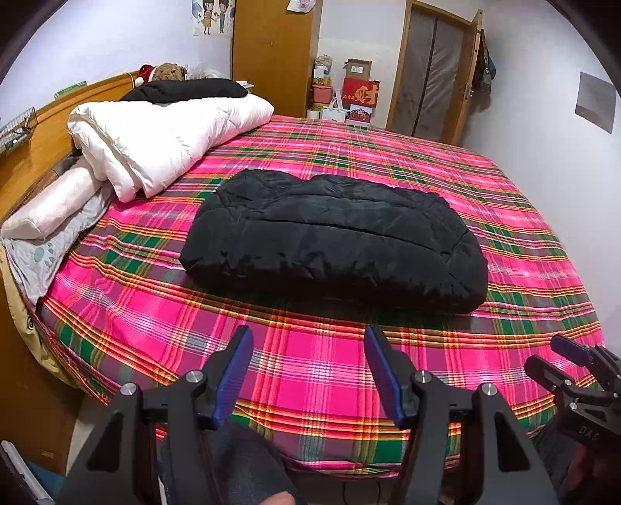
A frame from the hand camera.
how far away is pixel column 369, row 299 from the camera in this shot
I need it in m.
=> 0.317 m
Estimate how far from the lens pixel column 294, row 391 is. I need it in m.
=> 0.266 m
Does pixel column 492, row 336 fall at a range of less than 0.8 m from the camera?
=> yes
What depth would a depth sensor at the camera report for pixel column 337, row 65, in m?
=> 1.963 m
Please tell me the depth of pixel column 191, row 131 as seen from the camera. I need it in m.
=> 0.606 m
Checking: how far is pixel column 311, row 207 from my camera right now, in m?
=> 0.338 m
